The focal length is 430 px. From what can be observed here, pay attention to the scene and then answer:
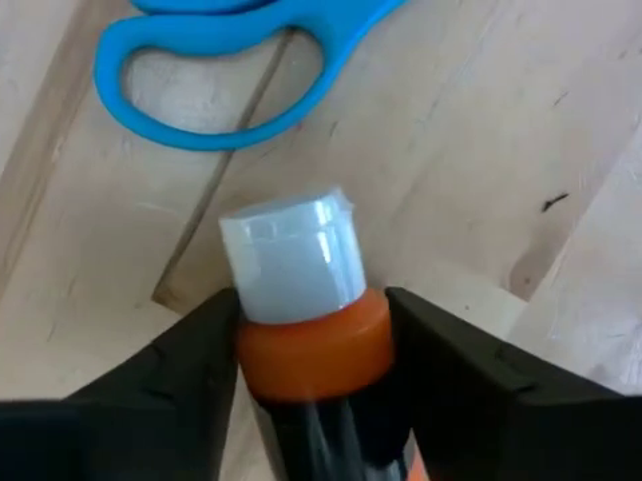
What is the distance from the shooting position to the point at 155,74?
0.095m

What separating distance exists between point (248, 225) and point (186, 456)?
41 mm

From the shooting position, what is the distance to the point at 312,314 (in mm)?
84

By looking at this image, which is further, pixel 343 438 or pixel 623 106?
pixel 623 106

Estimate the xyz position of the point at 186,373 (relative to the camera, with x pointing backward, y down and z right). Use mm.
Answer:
(-63, 20, -20)

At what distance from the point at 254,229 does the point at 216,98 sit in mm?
36

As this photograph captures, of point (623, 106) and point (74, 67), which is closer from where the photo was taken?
point (74, 67)

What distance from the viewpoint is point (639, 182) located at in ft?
0.387

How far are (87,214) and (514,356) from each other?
9.3cm

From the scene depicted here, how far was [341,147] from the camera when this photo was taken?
105 millimetres

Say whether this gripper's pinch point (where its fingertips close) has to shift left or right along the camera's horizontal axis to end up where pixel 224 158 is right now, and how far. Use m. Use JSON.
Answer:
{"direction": "left", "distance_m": 0.023}

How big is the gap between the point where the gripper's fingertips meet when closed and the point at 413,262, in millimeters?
26

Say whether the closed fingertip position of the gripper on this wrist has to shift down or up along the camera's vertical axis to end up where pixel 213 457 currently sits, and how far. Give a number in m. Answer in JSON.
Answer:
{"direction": "down", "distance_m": 0.022}

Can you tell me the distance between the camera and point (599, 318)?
0.405 ft

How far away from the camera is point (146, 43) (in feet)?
0.295

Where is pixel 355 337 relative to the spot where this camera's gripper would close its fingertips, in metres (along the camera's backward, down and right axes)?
(0.029, 0.000, 0.006)

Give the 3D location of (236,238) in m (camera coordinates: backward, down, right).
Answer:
(-0.086, 0.000, -0.017)

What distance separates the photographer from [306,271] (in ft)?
0.274

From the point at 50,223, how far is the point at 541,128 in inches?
4.77

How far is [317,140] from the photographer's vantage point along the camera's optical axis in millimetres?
103

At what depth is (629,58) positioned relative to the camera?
11.2 centimetres

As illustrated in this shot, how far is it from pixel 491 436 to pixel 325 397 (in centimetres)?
2.8

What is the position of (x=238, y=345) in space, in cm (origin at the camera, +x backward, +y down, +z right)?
(-8.8, 2.1, -1.7)

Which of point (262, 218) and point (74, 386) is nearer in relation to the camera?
point (262, 218)

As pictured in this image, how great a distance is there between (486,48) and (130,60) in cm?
8.3
